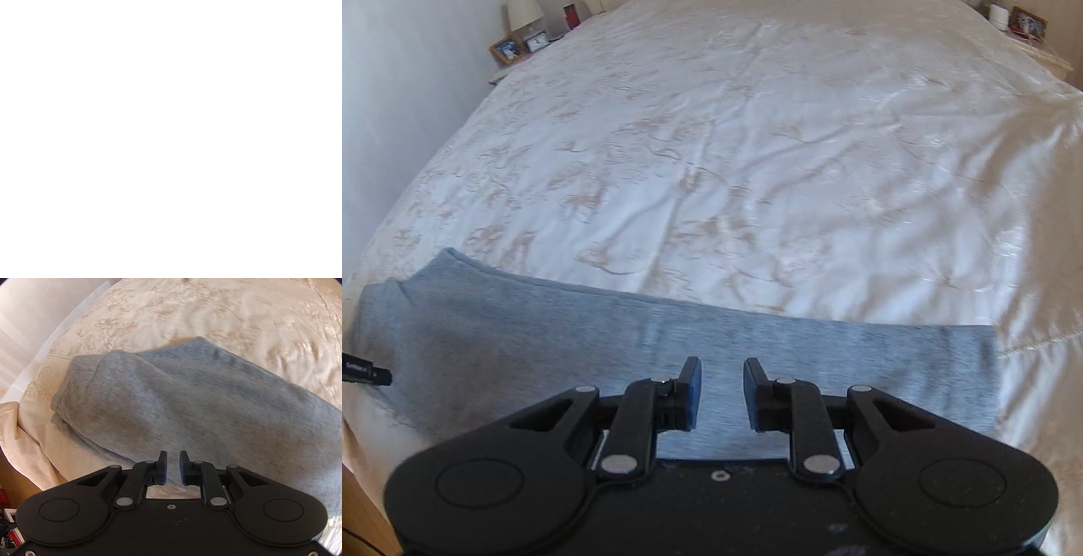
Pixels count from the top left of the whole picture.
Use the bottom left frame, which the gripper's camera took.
what is distance of pixel (106, 471) to the camera
(A) 17 centimetres
(B) 9 centimetres
B
Tell me how far into the scene the grey speckled pants near (192, 406) sits, measured from the camera.
(A) 24 centimetres
(B) 38 centimetres
A
Tell me the distance from the viewpoint to pixel (204, 402).
(A) 24 centimetres
(B) 17 centimetres
(C) 8 centimetres
(D) 12 centimetres
A
Which of pixel (82, 313) and pixel (197, 399) is at the greater distance from the camera?
(A) pixel (82, 313)
(B) pixel (197, 399)
A
Depth reading at pixel (180, 420)?
(A) 107 centimetres
(B) 51 centimetres
(C) 24 centimetres
(D) 11 centimetres
C
